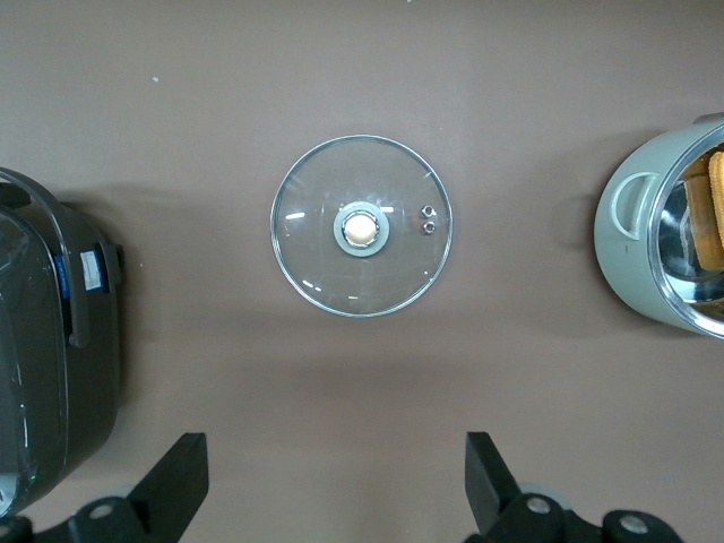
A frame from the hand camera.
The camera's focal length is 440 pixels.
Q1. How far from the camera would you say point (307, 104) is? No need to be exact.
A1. Approx. 566 millimetres.

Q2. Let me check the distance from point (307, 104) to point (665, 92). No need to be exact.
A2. Approx. 457 millimetres.

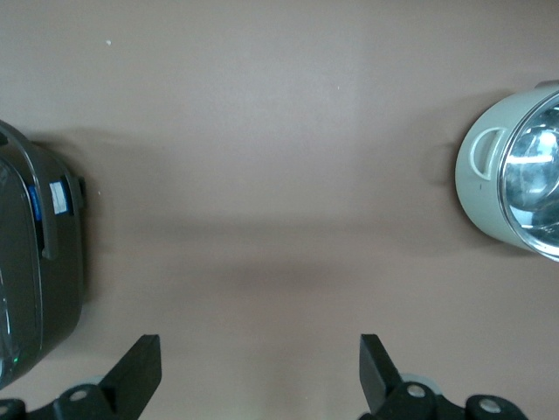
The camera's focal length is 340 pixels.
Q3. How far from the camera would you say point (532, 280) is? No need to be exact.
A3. Approx. 604 millimetres.

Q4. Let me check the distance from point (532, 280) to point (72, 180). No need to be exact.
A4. Approx. 806 millimetres.

